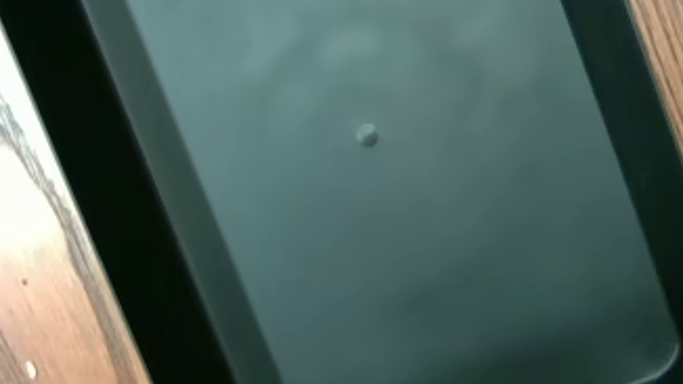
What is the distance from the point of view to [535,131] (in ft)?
0.812

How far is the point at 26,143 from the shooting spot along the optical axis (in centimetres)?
28.4

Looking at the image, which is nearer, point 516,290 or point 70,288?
point 516,290

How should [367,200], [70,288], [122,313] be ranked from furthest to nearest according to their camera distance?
[70,288], [367,200], [122,313]

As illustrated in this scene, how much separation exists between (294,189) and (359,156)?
0.028 meters

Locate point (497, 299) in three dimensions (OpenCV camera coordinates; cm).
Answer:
(6.0, 4.1, 25.4)

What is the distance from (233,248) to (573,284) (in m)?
0.131

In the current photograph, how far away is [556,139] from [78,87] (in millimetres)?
175

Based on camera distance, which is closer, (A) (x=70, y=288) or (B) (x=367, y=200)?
(B) (x=367, y=200)

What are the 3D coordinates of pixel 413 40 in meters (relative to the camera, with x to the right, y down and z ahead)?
(0.027, -0.056, 0.253)

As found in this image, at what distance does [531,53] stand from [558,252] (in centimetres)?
7.5

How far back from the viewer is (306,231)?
264mm

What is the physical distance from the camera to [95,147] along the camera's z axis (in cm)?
25.6

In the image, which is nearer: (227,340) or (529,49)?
(529,49)

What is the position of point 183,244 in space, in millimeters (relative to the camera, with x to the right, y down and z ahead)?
(-60, 21, 273)

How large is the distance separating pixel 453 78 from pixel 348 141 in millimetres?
46

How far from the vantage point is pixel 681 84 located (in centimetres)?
23.9

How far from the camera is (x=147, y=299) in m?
0.251

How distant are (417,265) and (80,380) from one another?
146 millimetres

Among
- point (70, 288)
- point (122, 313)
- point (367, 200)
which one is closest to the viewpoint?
point (122, 313)

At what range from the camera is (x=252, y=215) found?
268 millimetres

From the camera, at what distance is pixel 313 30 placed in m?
0.260

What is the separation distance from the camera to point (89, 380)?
286 millimetres
